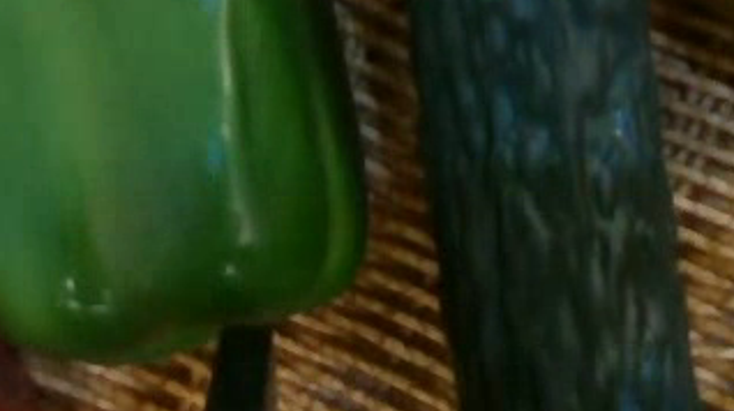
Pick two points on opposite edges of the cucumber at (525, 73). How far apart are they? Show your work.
Real size ≈ 3.3 cm
Endpoints: (418, 84), (652, 61)
Size in the image = √((652 - 418)² + (84 - 61)²) = 235 px
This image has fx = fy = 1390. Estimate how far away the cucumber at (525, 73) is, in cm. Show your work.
Distance = focal length · real size / size in the image = 1390 · 3.3 / 235 = 19.5 cm
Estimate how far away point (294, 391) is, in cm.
24.6
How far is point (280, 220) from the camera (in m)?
0.20
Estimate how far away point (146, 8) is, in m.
0.20
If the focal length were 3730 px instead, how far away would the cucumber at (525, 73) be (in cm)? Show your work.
Distance = focal length · real size / size in the image = 3730 · 3.3 / 235 = 52.4 cm
